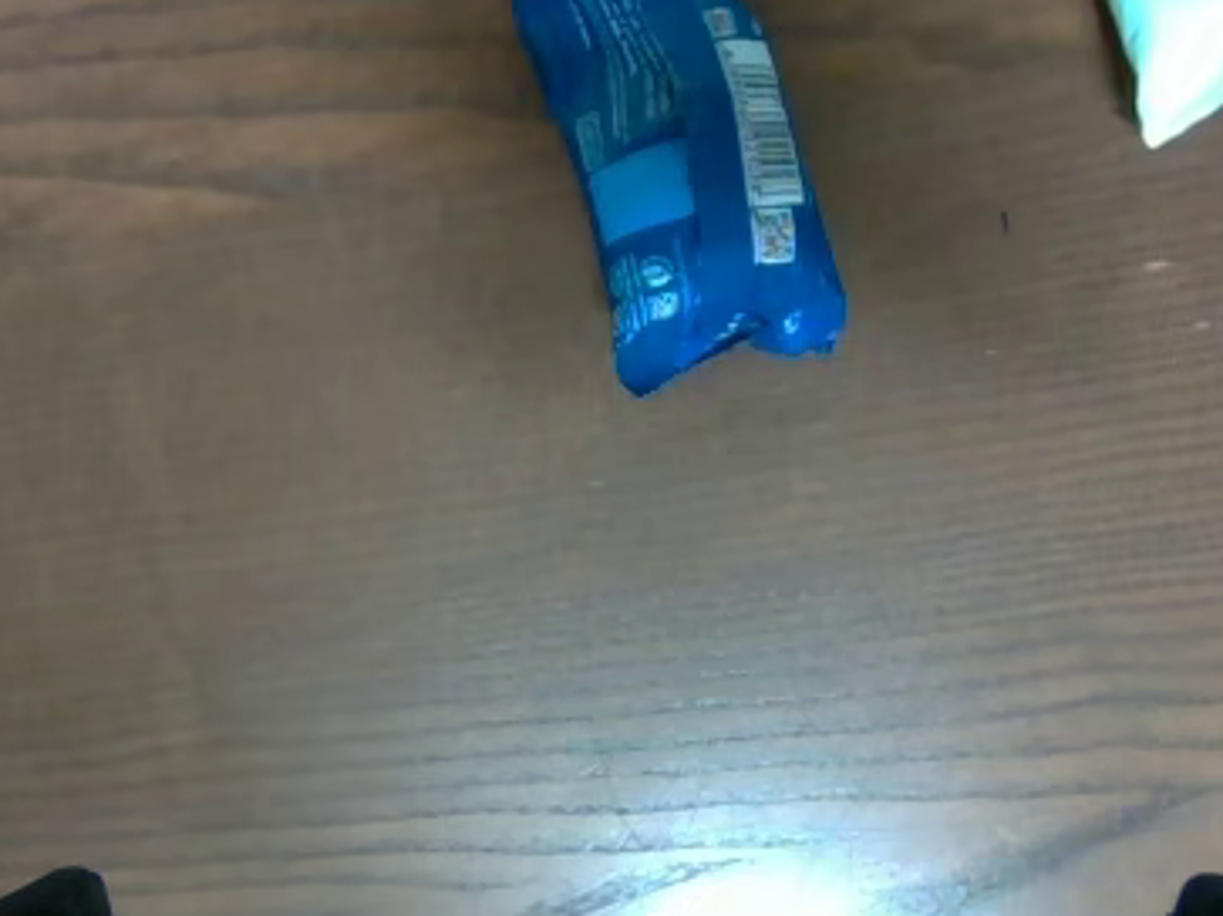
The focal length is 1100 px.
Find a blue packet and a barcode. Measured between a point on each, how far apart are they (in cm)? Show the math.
Blue packet: at (645, 42), depth: about 23.2 cm
Barcode: at (749, 75), depth: about 23.2 cm
Offset across the image: about 2.3 cm
Depth offset = 23.2 - 23.2 = 0.0 cm
Distance = sqrt(offset across the image^2 + depth offset^2) = sqrt(2.3^2 + 0.0^2) = 2.3 cm
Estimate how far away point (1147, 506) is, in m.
0.266
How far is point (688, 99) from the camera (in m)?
0.231
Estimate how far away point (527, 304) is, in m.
0.270
